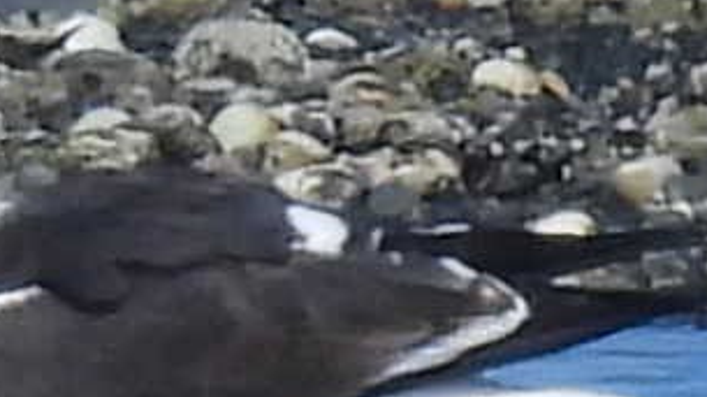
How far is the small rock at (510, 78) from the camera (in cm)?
1417.2
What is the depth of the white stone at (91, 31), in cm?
1461.7
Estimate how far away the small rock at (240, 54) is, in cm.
1433.6
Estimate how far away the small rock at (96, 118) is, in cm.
1385.2
